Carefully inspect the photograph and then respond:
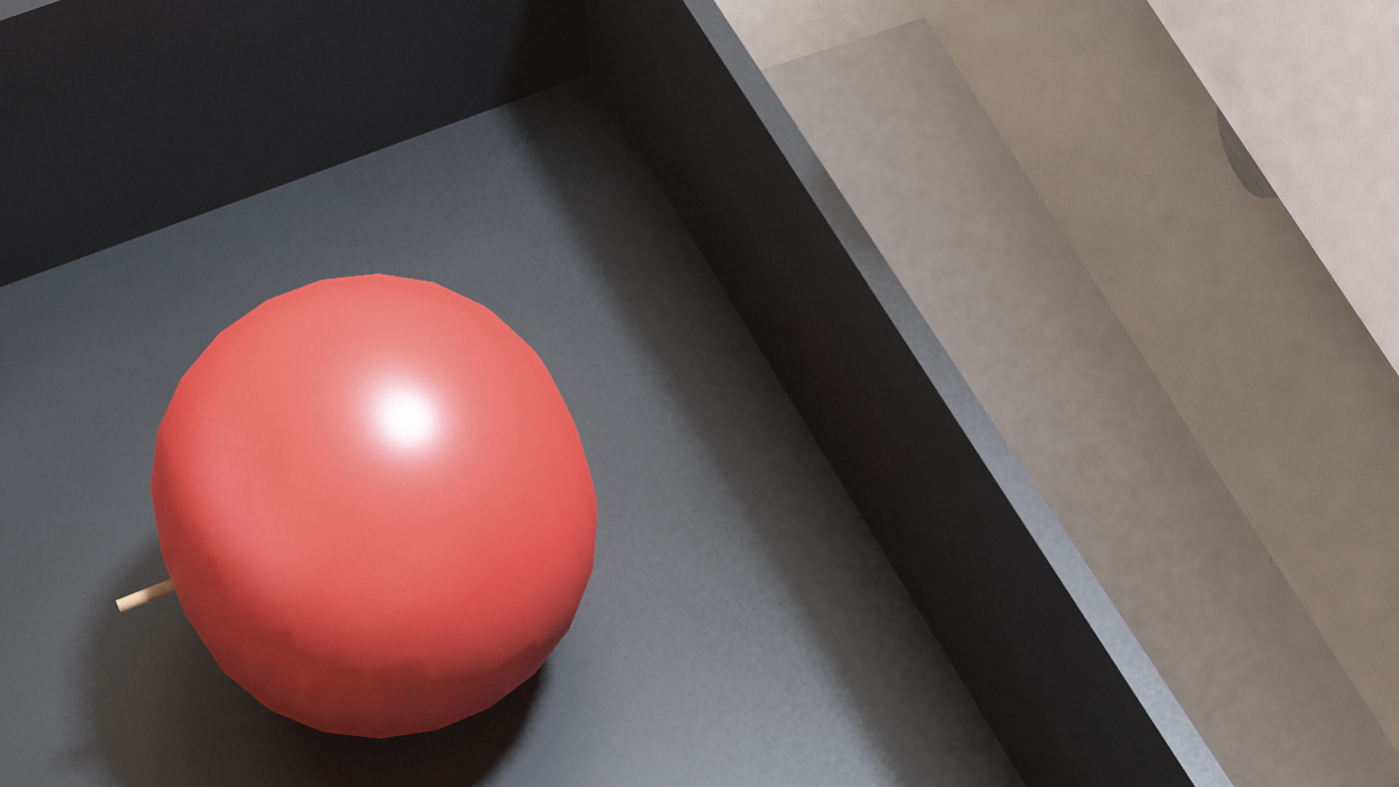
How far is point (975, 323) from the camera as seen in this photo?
0.544 metres

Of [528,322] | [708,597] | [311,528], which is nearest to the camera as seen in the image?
[311,528]

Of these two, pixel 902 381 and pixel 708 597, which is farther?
pixel 708 597

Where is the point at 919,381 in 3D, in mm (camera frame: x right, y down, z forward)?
(38, -2, 450)

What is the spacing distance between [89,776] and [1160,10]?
237 mm

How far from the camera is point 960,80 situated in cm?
58.4

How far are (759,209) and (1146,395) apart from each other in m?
0.092

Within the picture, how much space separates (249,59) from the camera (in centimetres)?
53.6

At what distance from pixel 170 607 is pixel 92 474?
1.44 inches

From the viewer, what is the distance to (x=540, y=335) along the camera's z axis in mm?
543

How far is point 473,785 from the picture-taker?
483 millimetres

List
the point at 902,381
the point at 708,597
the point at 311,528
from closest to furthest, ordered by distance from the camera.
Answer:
1. the point at 311,528
2. the point at 902,381
3. the point at 708,597

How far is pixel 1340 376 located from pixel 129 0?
25.3 cm

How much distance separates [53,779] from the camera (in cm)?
48.6

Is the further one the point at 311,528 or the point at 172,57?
the point at 172,57

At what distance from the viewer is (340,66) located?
21.60 inches

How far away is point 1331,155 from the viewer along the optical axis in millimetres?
394

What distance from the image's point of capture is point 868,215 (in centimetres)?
56.2

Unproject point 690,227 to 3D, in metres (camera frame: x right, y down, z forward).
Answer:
(-0.002, -0.035, 0.555)

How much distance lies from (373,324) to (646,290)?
0.373 feet

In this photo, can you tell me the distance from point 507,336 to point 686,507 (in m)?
0.074

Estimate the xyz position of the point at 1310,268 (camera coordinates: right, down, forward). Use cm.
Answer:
(12.8, -2.6, 55.2)

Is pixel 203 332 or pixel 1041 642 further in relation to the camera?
pixel 203 332
